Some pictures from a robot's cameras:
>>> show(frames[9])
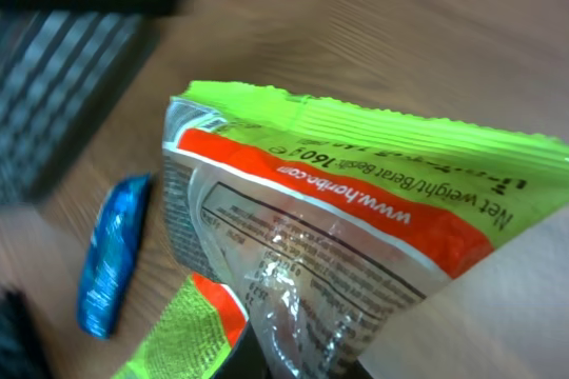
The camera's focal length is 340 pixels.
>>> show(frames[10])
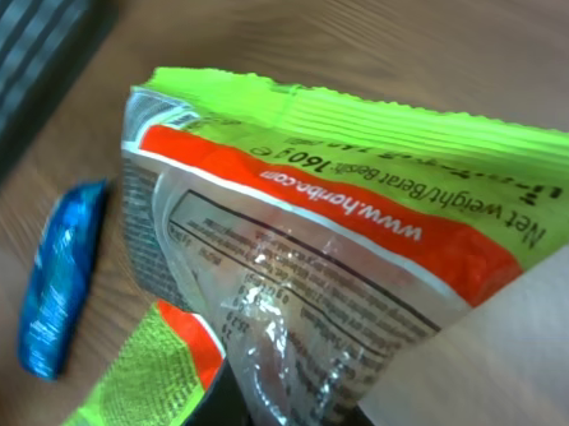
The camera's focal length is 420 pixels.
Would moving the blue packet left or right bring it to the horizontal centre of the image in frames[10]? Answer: Right.
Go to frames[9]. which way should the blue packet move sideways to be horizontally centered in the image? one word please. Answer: Right.
